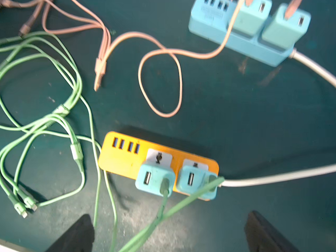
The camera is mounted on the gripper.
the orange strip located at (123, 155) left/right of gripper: left
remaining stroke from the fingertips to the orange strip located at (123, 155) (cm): 13.3
